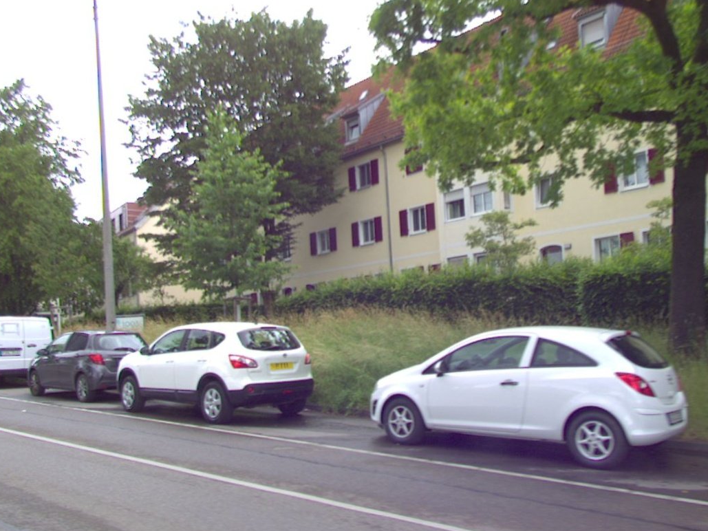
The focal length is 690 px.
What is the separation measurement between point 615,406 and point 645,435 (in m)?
0.39

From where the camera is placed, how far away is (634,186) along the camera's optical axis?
2555 cm

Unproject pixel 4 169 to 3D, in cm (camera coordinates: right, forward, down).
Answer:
(-1582, 3186, -417)

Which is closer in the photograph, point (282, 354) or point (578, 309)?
point (282, 354)

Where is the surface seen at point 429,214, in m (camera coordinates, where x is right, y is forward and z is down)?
(3.63, 32.80, -2.30)

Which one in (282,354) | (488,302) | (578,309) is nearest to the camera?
(282,354)

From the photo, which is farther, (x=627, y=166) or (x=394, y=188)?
(x=394, y=188)

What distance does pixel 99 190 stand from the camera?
20254 millimetres

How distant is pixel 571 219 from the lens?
2722 centimetres

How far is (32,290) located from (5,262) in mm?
4264

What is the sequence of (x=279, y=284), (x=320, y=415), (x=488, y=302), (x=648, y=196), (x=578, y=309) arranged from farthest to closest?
(x=648, y=196) > (x=578, y=309) > (x=488, y=302) > (x=279, y=284) > (x=320, y=415)

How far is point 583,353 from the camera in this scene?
24.1 ft

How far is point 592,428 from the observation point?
707cm

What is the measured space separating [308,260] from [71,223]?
41.5ft

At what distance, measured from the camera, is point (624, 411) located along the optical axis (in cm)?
676

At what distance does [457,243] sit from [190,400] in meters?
20.5

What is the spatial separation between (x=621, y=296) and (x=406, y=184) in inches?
659

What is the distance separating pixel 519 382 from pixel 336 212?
101ft

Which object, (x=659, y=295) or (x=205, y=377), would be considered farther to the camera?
(x=659, y=295)

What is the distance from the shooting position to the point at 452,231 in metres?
30.4

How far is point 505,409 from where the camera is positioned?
765 cm

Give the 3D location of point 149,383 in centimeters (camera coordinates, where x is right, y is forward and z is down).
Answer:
(-355, 1194, 201)

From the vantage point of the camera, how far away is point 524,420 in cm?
749
